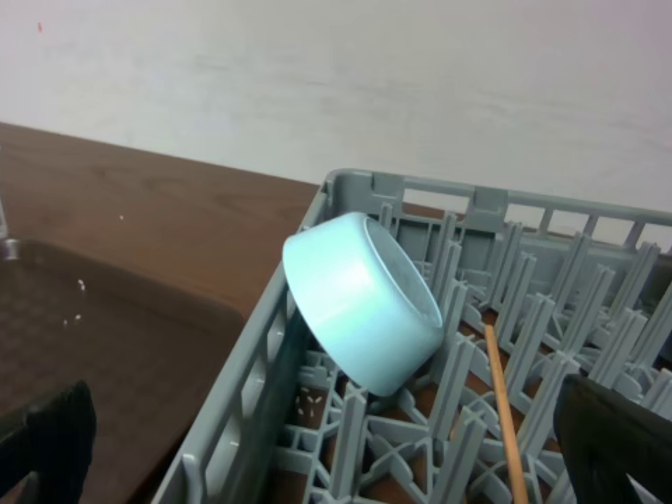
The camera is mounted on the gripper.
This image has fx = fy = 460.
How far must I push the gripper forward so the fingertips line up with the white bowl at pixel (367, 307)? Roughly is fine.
13 cm.
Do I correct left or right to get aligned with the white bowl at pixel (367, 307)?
Right.
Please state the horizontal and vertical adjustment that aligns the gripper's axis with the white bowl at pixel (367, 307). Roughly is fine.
Right by 2 cm, down by 6 cm.
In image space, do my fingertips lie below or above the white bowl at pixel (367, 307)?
Below.
